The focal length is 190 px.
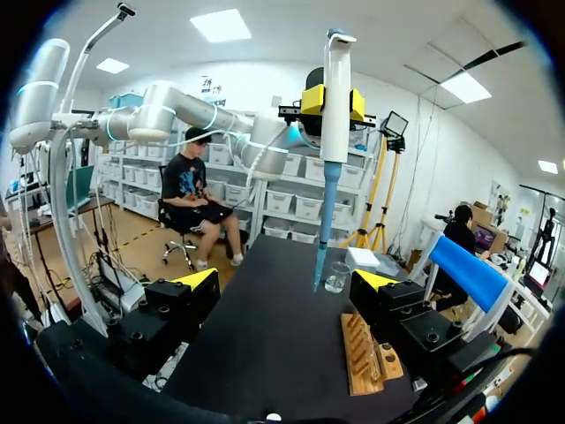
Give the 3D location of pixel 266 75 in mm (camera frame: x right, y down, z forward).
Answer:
(-286, -1859, 2170)

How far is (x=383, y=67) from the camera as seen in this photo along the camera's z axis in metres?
1.67

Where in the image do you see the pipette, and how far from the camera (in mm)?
(335, 98), 136 mm

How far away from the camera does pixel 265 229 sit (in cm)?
214.6

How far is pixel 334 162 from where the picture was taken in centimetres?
15.5

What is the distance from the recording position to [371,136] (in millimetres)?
2158

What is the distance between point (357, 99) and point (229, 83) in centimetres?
285.4

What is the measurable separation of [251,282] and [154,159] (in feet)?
8.01

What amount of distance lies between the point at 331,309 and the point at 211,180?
194.5 cm

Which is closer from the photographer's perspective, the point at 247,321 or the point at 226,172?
the point at 247,321

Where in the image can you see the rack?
[362,353]

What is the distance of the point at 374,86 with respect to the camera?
2047mm

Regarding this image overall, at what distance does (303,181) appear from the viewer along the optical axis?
6.358ft

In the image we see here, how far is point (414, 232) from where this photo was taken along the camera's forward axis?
2.42 m

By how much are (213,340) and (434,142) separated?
3326 millimetres

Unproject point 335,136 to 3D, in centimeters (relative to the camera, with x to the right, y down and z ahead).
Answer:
(4.1, -5.9, 14.5)

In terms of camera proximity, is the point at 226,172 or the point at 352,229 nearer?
the point at 352,229

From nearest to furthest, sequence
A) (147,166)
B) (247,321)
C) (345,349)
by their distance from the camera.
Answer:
(345,349) < (247,321) < (147,166)

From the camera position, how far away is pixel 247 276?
54.5 cm
